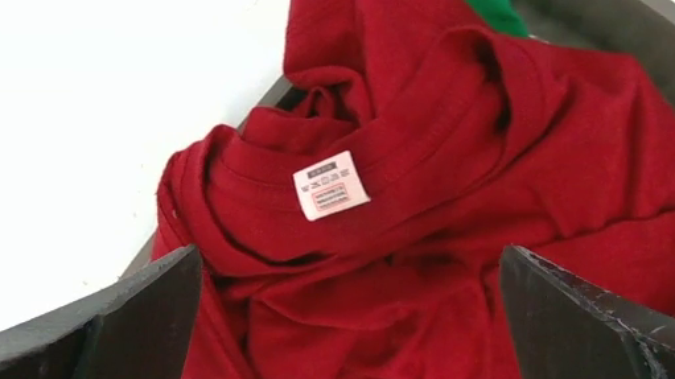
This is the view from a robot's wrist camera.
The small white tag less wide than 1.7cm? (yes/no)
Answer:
No
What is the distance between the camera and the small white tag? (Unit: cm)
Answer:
22.6cm
